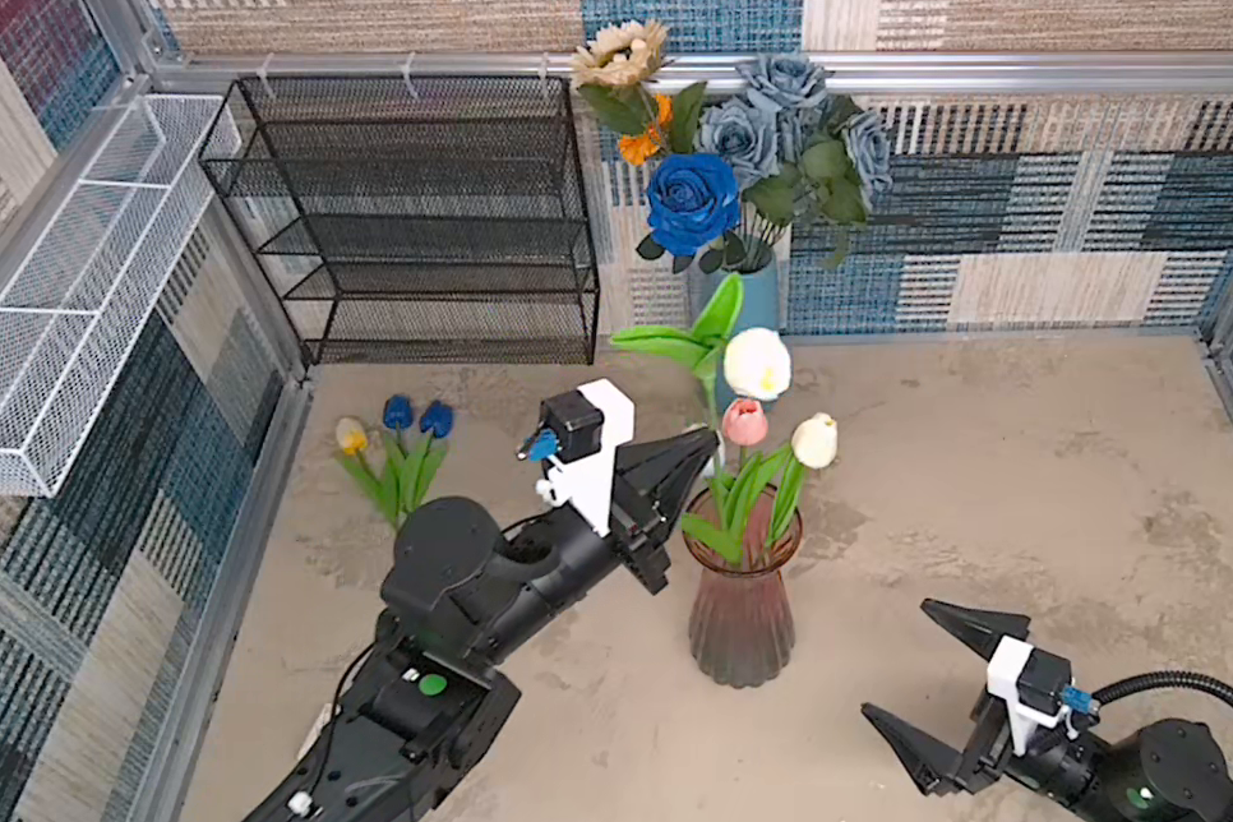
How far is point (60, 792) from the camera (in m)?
0.815
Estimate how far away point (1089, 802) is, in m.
0.678
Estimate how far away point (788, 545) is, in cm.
80.0
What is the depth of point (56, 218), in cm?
78.9
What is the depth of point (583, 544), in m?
0.605
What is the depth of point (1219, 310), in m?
1.259
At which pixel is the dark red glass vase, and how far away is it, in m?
(742, 619), 0.961 m
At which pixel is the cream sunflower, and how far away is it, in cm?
(613, 73), 86.5 cm
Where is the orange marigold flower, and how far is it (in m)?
(637, 149), 0.959 m
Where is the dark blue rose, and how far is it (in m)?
(694, 199), 0.717 m
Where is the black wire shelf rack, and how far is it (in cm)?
(407, 221), 113.1 cm
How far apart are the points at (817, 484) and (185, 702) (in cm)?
70.0
